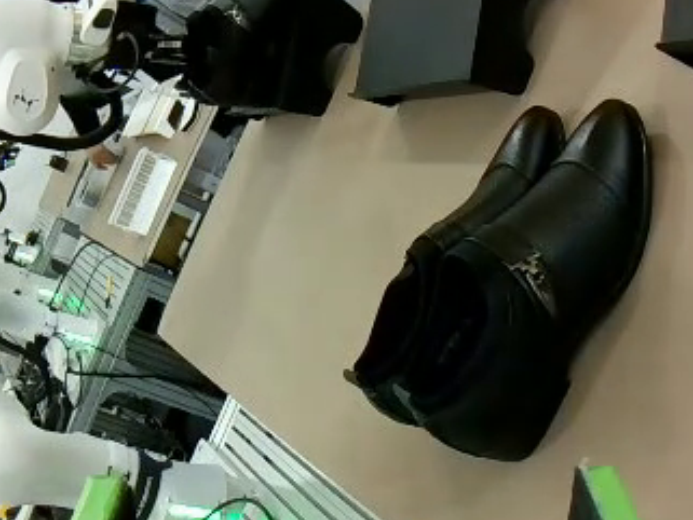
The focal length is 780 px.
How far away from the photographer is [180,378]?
227.5 cm

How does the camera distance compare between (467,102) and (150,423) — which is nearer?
(467,102)

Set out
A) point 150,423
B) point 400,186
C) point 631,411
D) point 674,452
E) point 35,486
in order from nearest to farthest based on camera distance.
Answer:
point 674,452, point 631,411, point 400,186, point 35,486, point 150,423

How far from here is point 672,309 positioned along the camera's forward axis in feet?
1.53

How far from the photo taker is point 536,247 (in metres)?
0.49

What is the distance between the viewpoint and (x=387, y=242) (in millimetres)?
787

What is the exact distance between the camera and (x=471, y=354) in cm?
48.6

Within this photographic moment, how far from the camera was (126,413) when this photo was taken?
239.2 centimetres

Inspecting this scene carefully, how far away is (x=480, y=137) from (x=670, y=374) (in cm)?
33.8

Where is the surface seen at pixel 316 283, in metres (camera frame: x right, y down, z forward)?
(-0.034, 0.026, 0.871)

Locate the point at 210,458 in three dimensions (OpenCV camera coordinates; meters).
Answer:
(-0.219, 0.321, 1.227)

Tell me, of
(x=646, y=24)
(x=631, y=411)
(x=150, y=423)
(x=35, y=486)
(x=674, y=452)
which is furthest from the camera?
(x=150, y=423)

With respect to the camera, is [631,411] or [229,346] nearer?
[631,411]

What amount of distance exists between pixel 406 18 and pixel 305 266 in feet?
1.02

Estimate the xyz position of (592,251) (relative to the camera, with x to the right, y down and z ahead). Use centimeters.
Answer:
(16.1, -0.6, 49.6)

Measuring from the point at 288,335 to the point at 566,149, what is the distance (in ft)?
1.42

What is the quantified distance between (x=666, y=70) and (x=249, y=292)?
620 millimetres

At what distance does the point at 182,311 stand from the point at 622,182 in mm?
831

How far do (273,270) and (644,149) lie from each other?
558mm

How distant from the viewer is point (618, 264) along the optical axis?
50.0cm

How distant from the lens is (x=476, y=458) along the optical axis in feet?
1.83

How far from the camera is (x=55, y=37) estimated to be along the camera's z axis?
35.61 inches
